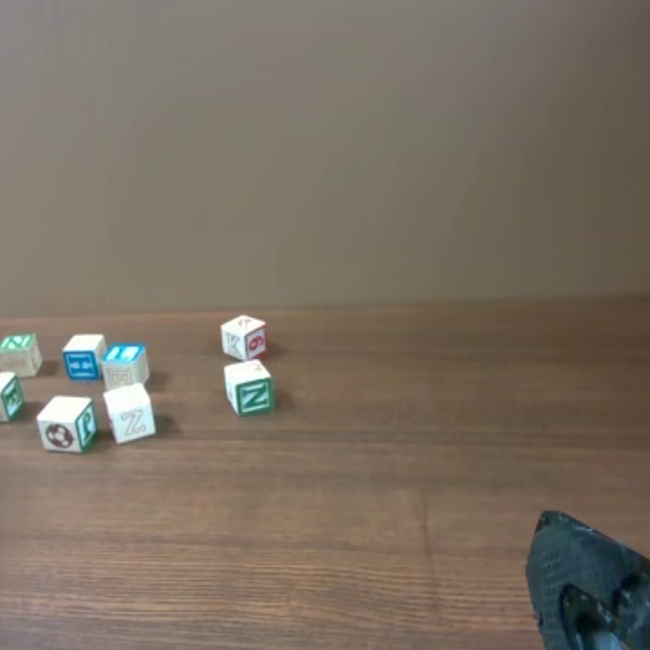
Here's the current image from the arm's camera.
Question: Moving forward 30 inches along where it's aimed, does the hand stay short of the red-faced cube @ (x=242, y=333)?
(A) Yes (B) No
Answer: (B)

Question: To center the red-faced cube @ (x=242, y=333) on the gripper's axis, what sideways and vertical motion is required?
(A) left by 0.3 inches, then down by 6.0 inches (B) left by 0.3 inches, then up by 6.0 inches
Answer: (A)

